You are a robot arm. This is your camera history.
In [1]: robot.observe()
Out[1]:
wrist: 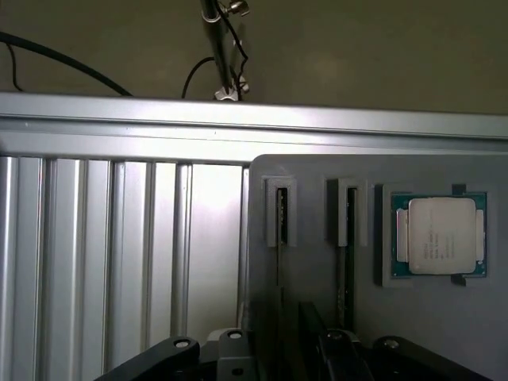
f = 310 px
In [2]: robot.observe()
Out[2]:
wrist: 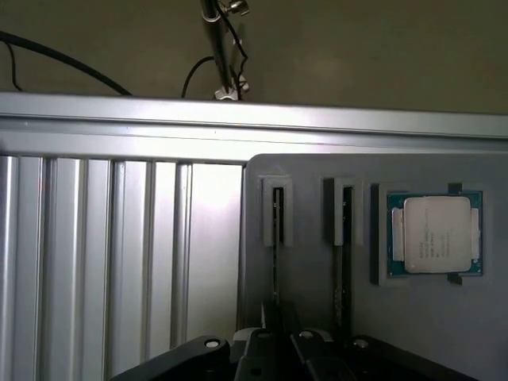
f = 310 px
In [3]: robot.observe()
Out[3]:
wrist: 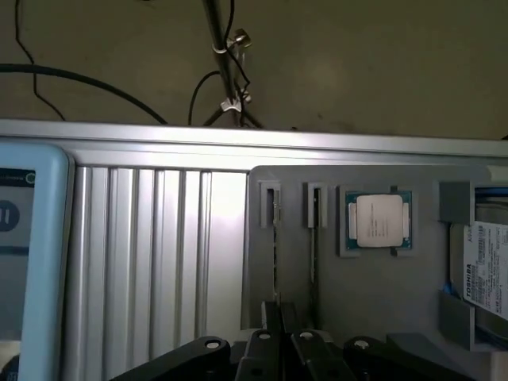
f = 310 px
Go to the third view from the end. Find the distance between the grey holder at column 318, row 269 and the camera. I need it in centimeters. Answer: About 18.0 centimeters
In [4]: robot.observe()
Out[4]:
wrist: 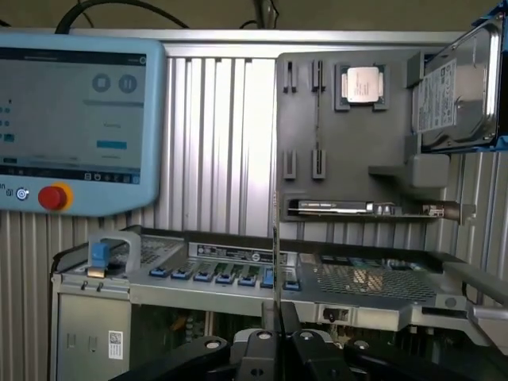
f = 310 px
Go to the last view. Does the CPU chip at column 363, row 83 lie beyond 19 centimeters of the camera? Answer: Yes
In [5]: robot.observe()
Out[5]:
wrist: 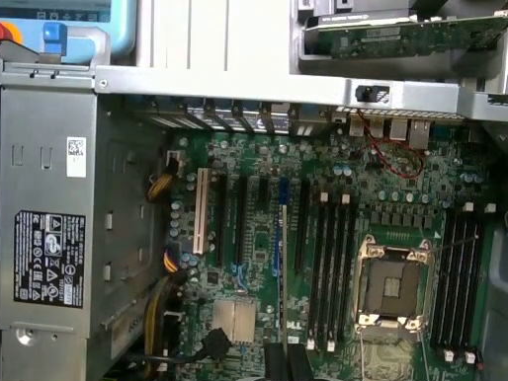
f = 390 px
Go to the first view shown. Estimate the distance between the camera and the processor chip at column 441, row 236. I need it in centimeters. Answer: About 16.9 centimeters
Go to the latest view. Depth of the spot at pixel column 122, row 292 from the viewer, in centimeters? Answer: About 31.2 centimeters
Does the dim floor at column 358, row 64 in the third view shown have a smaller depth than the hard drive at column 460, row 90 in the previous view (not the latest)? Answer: No
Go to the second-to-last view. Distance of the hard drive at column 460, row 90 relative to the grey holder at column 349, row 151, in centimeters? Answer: About 14.1 centimeters
